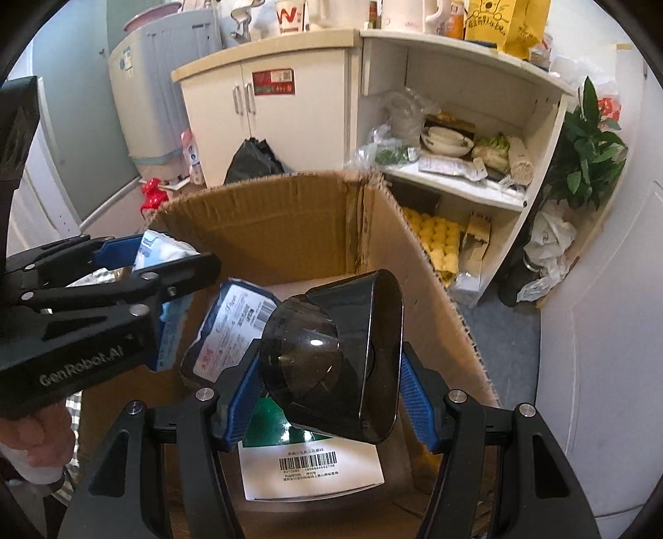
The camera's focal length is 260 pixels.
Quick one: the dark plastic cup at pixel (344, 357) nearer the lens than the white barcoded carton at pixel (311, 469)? Yep.
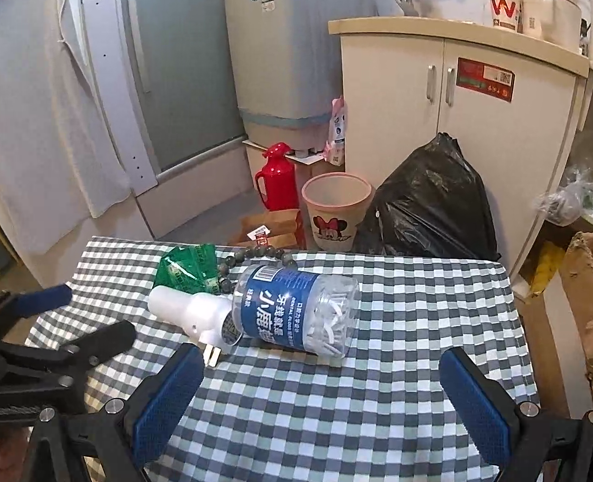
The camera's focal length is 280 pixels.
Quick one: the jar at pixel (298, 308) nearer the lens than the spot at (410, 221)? Yep.
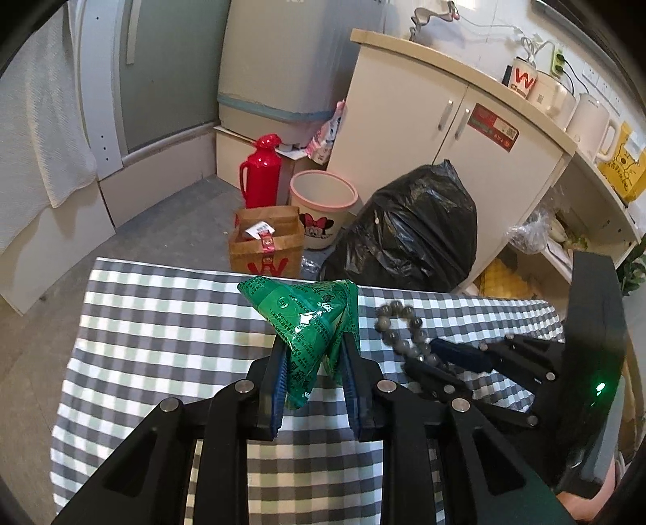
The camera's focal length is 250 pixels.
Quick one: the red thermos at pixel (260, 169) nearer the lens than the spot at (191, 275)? Nope.
